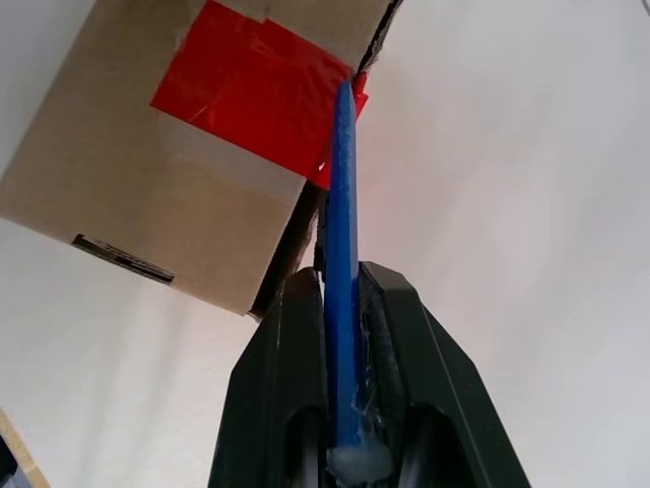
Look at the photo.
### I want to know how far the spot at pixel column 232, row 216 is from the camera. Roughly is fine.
It's about 5 inches away.

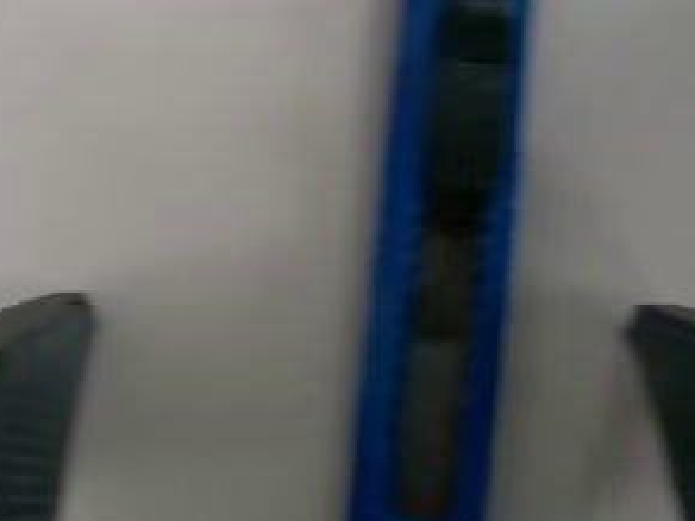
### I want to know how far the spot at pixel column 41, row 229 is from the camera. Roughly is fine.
It's about 4 inches away.

